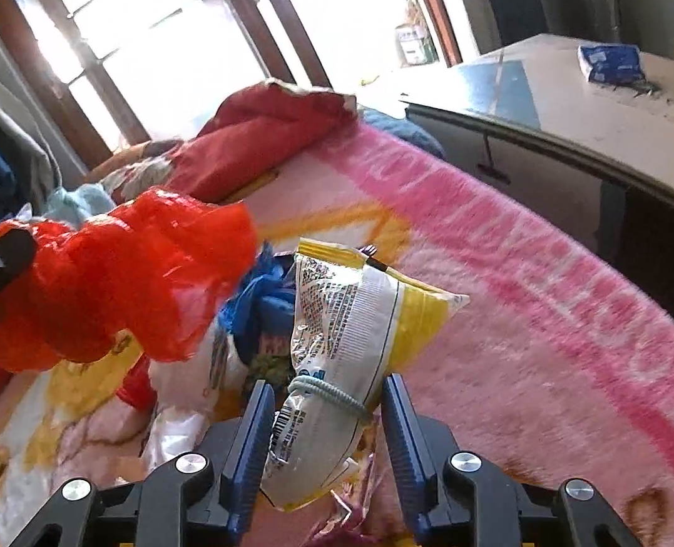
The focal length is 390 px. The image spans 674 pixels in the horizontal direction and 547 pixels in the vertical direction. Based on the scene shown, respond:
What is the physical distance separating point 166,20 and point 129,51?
19.0cm

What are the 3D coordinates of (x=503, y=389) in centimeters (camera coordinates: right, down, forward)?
(8.5, 5.7, 17.6)

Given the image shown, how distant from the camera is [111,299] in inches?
4.61

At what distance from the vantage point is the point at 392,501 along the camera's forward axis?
156 millimetres

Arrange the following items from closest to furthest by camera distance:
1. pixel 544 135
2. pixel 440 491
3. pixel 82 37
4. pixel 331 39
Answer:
pixel 440 491
pixel 544 135
pixel 82 37
pixel 331 39

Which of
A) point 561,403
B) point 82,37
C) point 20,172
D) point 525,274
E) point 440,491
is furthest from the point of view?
point 82,37

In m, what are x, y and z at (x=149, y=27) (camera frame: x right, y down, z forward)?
(-0.723, -0.994, 1.166)

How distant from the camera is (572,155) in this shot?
0.542 meters

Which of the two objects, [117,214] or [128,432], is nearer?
[117,214]

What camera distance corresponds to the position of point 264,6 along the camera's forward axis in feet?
4.298

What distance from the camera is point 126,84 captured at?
1.243m

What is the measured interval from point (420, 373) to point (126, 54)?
5.265 ft

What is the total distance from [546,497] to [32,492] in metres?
0.407

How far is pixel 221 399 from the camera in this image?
8.57 inches

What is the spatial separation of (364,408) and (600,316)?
158mm

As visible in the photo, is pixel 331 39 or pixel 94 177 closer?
pixel 94 177

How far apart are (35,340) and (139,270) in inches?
2.78

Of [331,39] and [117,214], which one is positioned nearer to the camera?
[117,214]

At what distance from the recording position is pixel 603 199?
52.7 cm

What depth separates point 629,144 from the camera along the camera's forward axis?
1.544 feet

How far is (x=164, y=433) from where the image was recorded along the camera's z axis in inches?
6.91

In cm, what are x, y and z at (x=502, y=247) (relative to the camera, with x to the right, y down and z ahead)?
(11.2, -1.9, 24.5)

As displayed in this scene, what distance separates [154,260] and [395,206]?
0.778 ft
